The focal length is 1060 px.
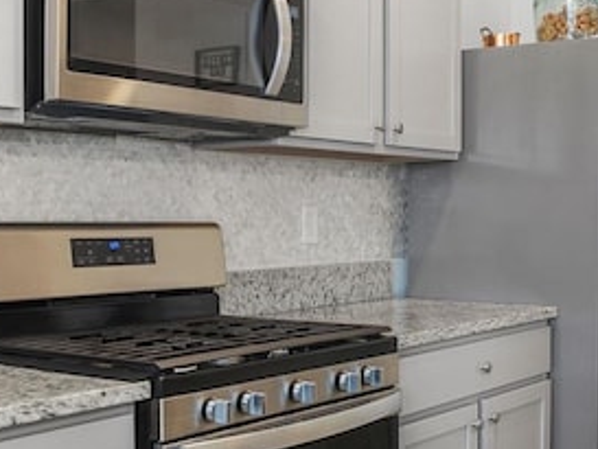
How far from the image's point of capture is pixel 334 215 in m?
3.38

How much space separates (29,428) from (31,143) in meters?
0.96

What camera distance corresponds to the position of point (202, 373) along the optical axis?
1.88 meters

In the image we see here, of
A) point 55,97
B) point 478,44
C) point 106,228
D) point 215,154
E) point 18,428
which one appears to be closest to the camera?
point 18,428

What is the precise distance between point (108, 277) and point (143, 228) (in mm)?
181

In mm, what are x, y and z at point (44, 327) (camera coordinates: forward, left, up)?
(2289, 535, -220)

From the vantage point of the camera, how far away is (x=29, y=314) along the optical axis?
2262 mm

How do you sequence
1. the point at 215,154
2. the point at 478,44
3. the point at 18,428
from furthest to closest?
the point at 478,44
the point at 215,154
the point at 18,428

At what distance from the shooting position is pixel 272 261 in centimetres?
313

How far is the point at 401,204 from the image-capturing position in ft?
12.0

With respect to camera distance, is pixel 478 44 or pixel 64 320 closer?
pixel 64 320

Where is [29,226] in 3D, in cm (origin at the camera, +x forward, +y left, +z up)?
(230, 57, -1)

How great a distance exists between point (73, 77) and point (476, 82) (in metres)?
1.72

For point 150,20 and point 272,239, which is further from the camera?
point 272,239

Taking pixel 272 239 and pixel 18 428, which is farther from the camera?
pixel 272 239

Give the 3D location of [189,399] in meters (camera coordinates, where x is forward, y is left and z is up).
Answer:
(1.84, 0.19, -0.30)

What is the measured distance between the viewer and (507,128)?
11.0 ft

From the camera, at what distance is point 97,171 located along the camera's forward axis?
2.58 meters

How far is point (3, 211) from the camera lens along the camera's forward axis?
2.36m

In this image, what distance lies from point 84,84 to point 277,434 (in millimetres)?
750

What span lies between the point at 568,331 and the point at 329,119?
41.0 inches

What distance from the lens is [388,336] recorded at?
239 centimetres

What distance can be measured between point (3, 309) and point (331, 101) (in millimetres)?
1042
